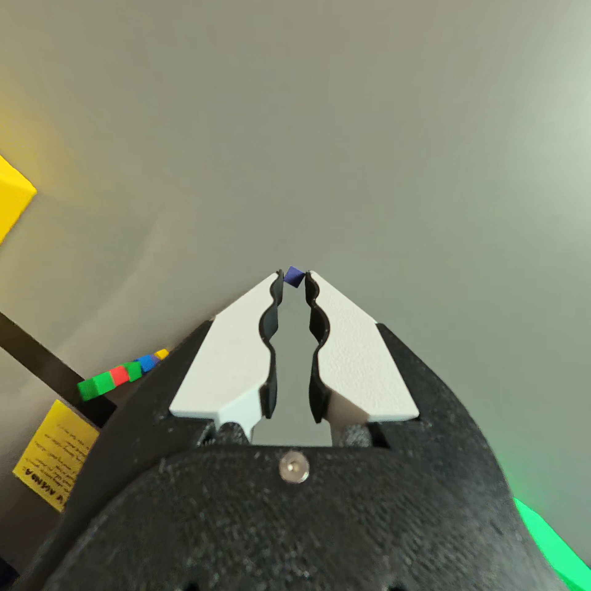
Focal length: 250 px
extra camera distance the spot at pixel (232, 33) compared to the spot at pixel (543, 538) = 46 millimetres
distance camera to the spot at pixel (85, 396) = 129 millimetres
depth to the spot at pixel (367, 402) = 66 millimetres
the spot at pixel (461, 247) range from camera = 161 millimetres
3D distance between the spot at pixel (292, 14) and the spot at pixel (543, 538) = 334 millimetres
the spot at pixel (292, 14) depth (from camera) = 164 millimetres
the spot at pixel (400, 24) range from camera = 157 millimetres
